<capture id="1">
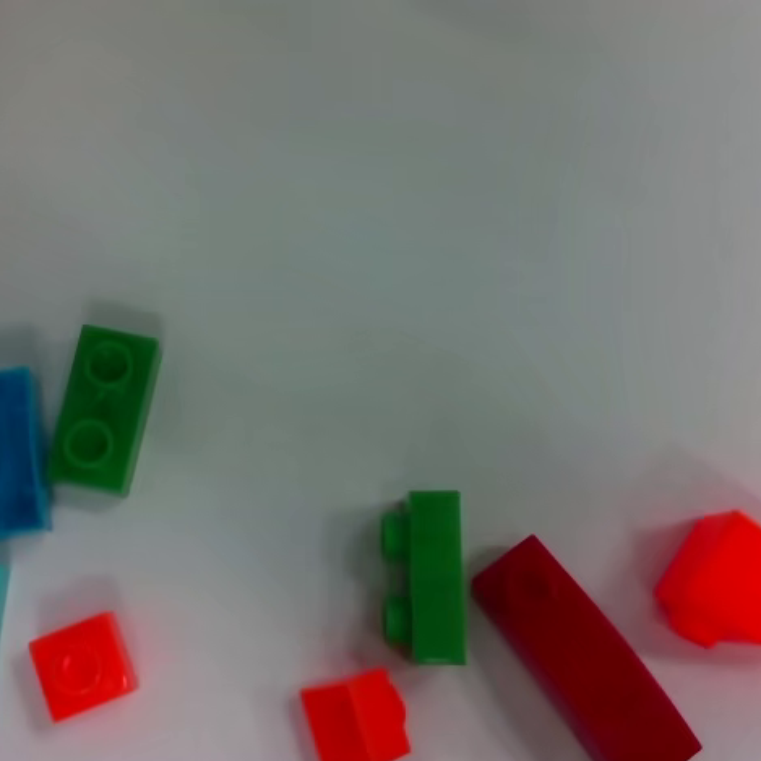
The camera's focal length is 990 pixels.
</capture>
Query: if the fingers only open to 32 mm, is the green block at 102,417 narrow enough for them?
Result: Yes
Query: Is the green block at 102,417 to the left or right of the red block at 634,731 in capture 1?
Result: Left
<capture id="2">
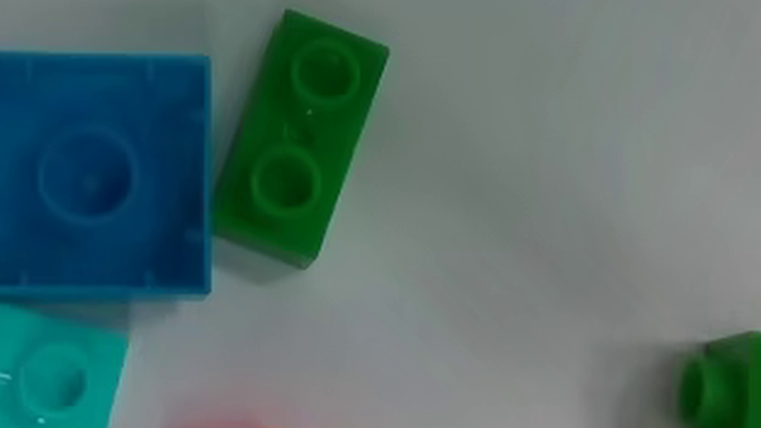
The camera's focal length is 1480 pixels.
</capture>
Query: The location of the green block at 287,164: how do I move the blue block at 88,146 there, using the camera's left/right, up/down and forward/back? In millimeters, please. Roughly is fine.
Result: Right 26 mm, down 2 mm, forward 2 mm
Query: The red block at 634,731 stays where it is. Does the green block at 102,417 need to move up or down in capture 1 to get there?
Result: Down
